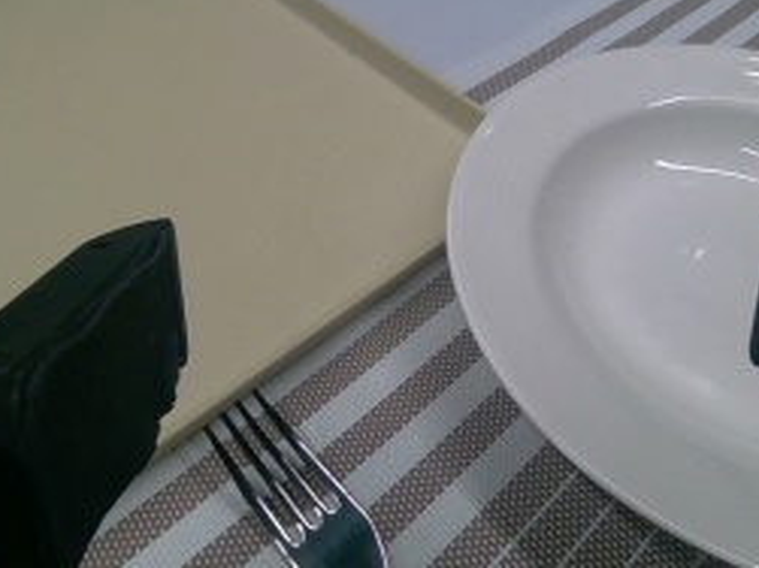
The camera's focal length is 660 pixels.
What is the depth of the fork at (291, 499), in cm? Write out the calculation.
Physical size ~ 2.2 cm
Opposite edges: (265, 522), (326, 469)
Size in the image = sqrt((326 - 265)**2 + (522 - 469)**2) = 81 px
Depth = focal length * physical size / size in the image = 660 * 2.2 / 81 = 17.9 cm
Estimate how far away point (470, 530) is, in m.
0.187
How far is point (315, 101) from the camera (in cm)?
30.9
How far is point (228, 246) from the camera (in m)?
0.252
